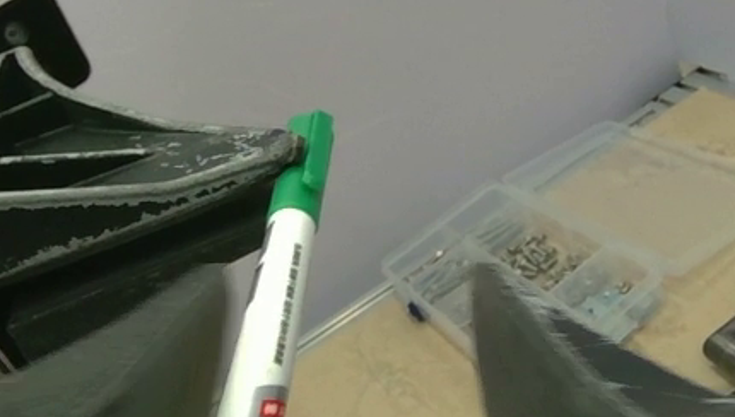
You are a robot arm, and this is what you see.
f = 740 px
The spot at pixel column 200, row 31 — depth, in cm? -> ~57.7 centimeters
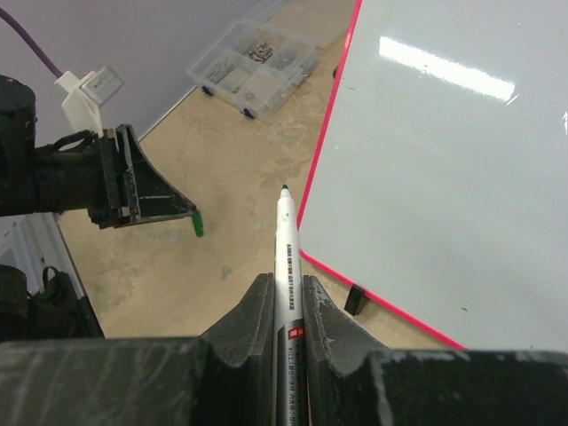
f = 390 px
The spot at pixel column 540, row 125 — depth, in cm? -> ~26.0 centimeters
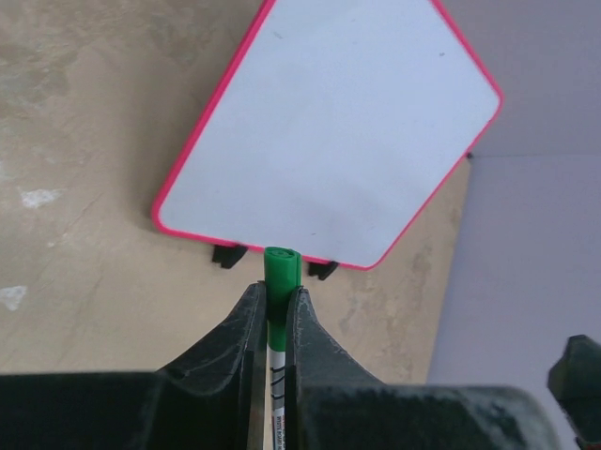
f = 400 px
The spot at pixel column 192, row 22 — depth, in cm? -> ~36.7 centimeters
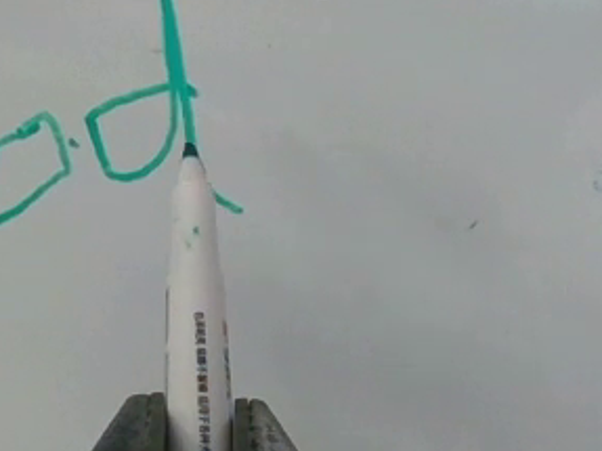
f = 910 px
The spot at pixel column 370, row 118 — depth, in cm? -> ~22.7 centimeters
